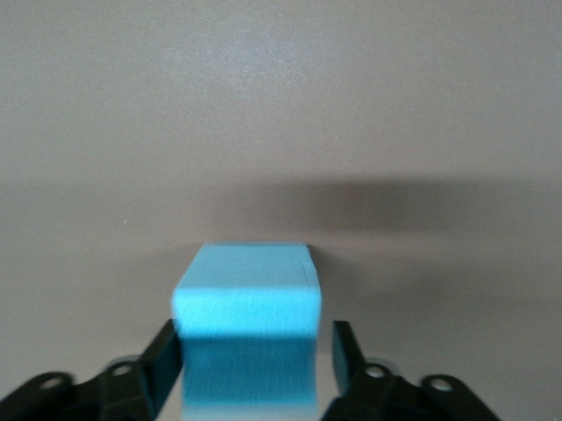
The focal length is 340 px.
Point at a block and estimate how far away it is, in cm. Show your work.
Position in the image: (247, 300)
Edge pixels: (175, 324), (318, 324)
Apparent span = 318 - 175 = 143 px
True span ≈ 6.2 cm
Depth = focal length · true span / apparent span = 340 · 6.2 / 143 = 14.7 cm
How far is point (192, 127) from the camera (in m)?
0.20
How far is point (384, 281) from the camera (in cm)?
20.5
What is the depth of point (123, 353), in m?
0.24
